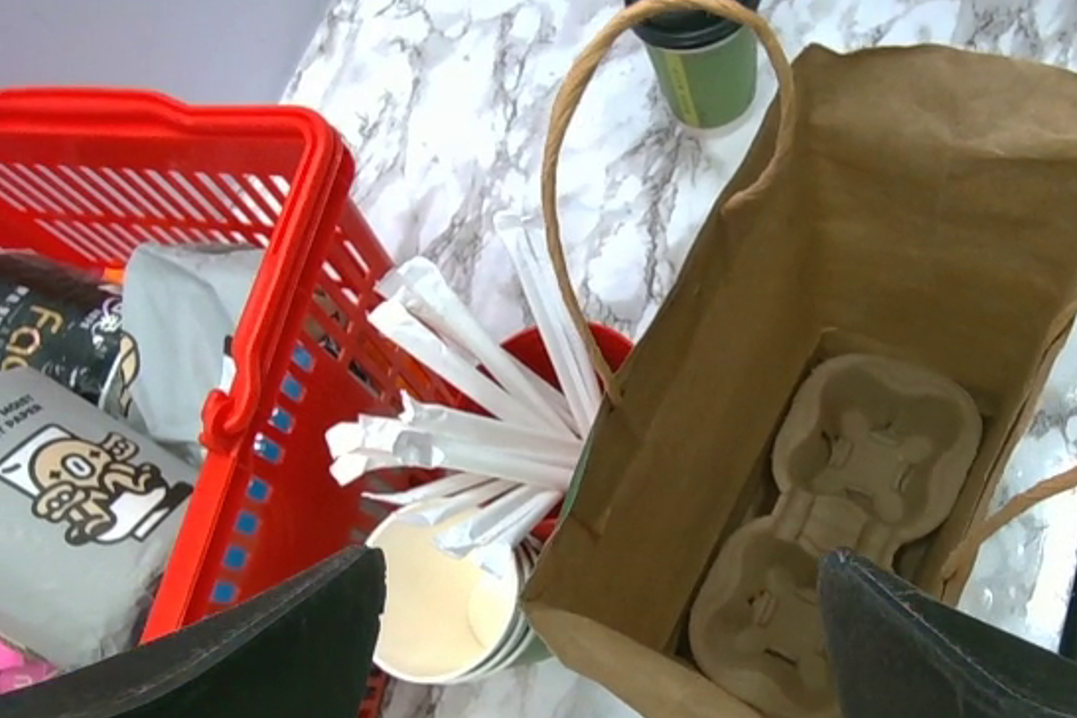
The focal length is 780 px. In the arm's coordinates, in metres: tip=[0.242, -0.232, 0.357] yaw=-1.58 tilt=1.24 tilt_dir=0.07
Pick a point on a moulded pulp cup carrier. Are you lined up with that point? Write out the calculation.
Moulded pulp cup carrier: at (843, 519)
Where the gripper would land if it went straight down: (745, 686)
Offset right in the picture ~ 0.060 m
Offset up in the picture ~ 0.089 m
Picture right, in the arm's axes = (cos(yaw), sin(yaw)) = (cos(-1.58), sin(-1.58)) = (-0.009, -1.000)
Picture up, in the arm's axes = (-sin(yaw), cos(yaw)) = (1.000, -0.009)
Move = offset right * picture right + offset up * picture up = 0.060 * (-0.009, -1.000) + 0.089 * (1.000, -0.009) = (0.088, -0.061) m
New position = tip + move = (0.242, -0.232) + (0.088, -0.061) = (0.330, -0.293) m
Length of the move = sqrt(0.088**2 + (-0.061)**2) = 0.107 m
Lined up (within 0.02 m)? 0.107 >= 0.02, so no
